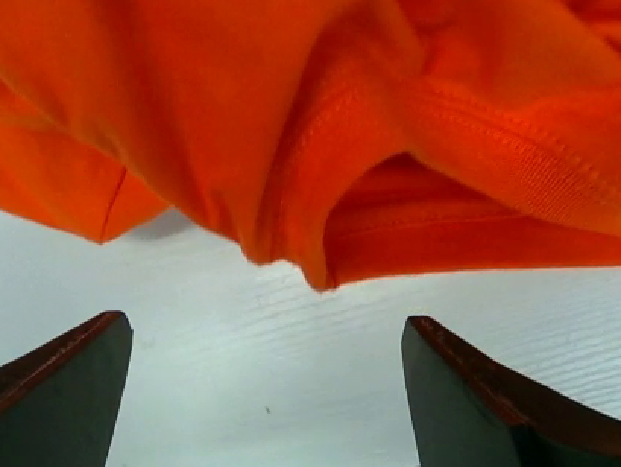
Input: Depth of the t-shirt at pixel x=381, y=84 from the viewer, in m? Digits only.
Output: 0.142
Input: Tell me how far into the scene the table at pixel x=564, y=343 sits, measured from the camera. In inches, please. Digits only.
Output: 9.1
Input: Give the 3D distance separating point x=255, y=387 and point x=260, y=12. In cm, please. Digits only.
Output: 16.5
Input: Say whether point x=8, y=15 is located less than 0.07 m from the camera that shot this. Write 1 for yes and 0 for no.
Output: 0
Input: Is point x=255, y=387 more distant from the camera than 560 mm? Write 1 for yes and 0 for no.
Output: 0
